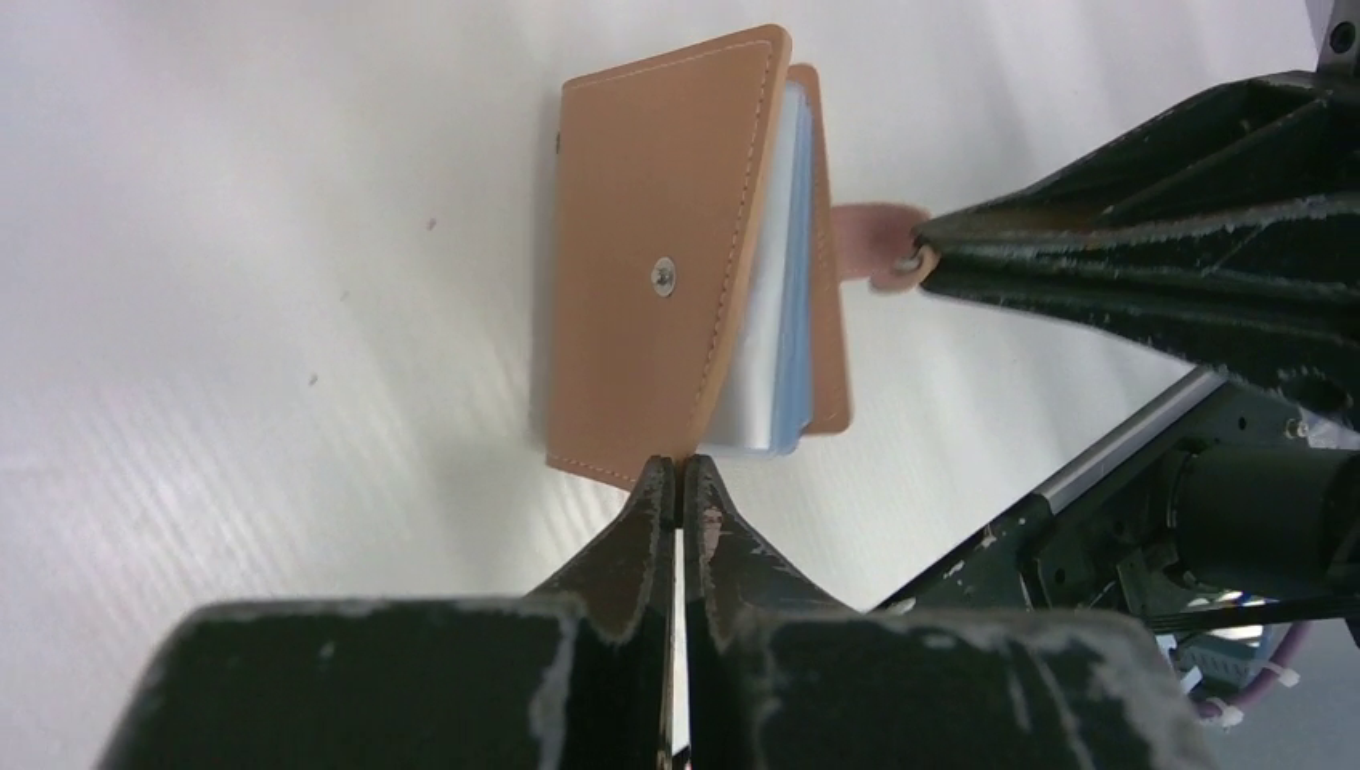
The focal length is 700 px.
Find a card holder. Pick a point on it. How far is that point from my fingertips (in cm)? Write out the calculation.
Where the fingertips would meet: pixel (682, 474), depth ≈ 14.9 cm
Card holder: pixel (692, 287), depth ≈ 14.7 cm
Ahead = object depth - fingertip depth = 14.7 - 14.9 = -0.2 cm
Right of the fingertips ≈ 0.2 cm
Down from the fingertips ≈ -4.0 cm
Straight-line distance = √(ahead² + right² + down²) = √((-0.2)² + 0.2² + (-4.0)²) = 4.0 cm
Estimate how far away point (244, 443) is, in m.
0.167
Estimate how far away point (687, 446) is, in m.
0.146
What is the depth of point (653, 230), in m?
0.155
